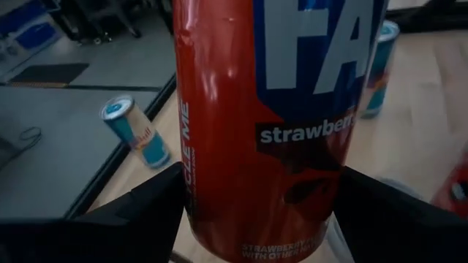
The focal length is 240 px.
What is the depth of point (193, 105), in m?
0.07
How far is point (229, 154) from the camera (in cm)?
7.2
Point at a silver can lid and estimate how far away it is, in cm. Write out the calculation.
Position in the image: (118, 106)
Edge pixels: (100, 115), (132, 99)
Size in pixels = sqrt((132 - 100)^2 + (115 - 99)^2) = 36 px
Physical size: about 5.1 cm
Distance = focal length * physical size / size in pixels = 240 * 5.1 / 36 = 34.0 cm
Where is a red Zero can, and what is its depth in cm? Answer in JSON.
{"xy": [275, 54], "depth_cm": 5.9}
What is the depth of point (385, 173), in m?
0.31
